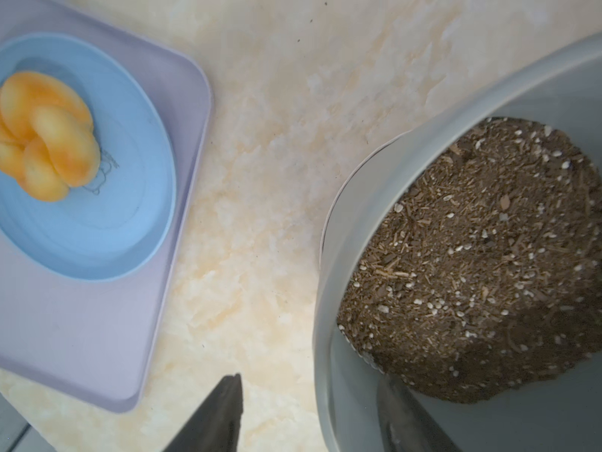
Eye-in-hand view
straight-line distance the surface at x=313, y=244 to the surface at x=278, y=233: 0.04 m
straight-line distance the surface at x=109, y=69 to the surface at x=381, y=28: 0.23 m
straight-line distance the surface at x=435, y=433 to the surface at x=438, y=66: 0.24 m
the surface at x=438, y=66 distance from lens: 0.21 m
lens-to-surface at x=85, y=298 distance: 0.28 m
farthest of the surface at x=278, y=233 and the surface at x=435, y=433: the surface at x=278, y=233
